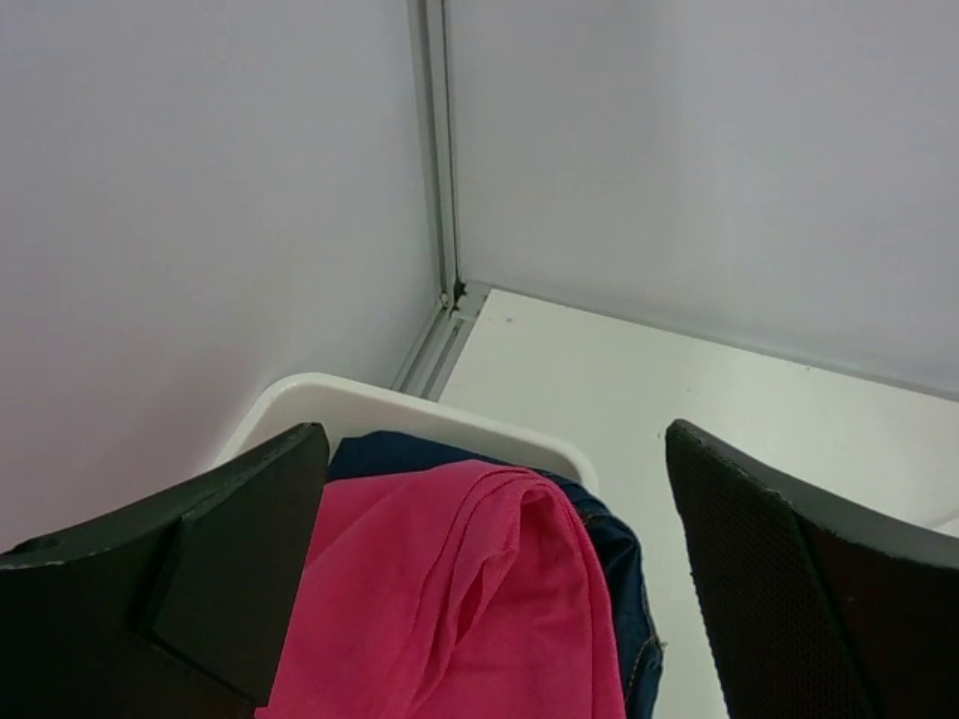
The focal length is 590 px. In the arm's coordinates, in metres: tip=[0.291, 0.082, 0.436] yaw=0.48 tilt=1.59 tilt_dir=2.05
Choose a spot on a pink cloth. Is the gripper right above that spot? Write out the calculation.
Pink cloth: pixel (454, 598)
Where the gripper would land: (488, 663)
Gap right in the picture: about -0.017 m
Gap up in the picture: about 0.019 m
Picture right, in the arm's axes = (cos(yaw), sin(yaw)) = (cos(0.48), sin(0.48)) = (0.887, 0.462)
Picture up, in the arm's axes = (-sin(yaw), cos(yaw)) = (-0.462, 0.887)
Move = gap right * picture right + gap up * picture up = -0.017 * (0.887, 0.462) + 0.019 * (-0.462, 0.887) = (-0.024, 0.009) m
Goal = tip + move = (0.291, 0.082) + (-0.024, 0.009) = (0.267, 0.091) m
Distance to move = sqrt((-0.024)^2 + 0.009^2) = 0.026 m
Lined up (within 0.02 m)? 0.026 >= 0.02, so no
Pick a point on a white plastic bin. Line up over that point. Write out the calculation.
White plastic bin: pixel (348, 408)
Where the gripper would land: (488, 663)
Gap right in the picture: about -0.118 m
Gap up in the picture: about 0.205 m
Picture right, in the arm's axes = (cos(yaw), sin(yaw)) = (cos(0.48), sin(0.48)) = (0.887, 0.462)
Picture up, in the arm's axes = (-sin(yaw), cos(yaw)) = (-0.462, 0.887)
Move = gap right * picture right + gap up * picture up = -0.118 * (0.887, 0.462) + 0.205 * (-0.462, 0.887) = (-0.199, 0.127) m
Goal = tip + move = (0.291, 0.082) + (-0.199, 0.127) = (0.092, 0.209) m
Distance to move = sqrt((-0.199)^2 + 0.127^2) = 0.236 m
Already lined up (within 0.02 m)? 0.236 >= 0.02, so no
